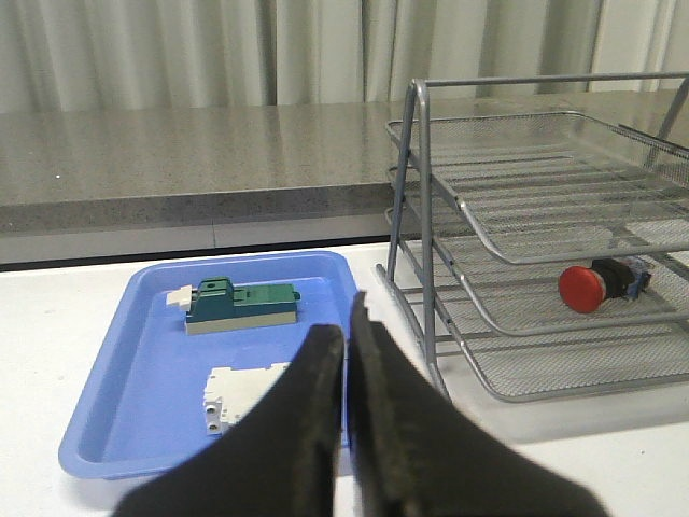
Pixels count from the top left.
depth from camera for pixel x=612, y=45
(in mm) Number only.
1300
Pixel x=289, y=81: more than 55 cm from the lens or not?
yes
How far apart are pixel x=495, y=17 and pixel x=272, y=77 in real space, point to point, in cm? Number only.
56.1
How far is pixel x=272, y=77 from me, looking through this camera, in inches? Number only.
49.1
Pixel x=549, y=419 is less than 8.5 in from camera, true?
no
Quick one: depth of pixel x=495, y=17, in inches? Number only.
50.9
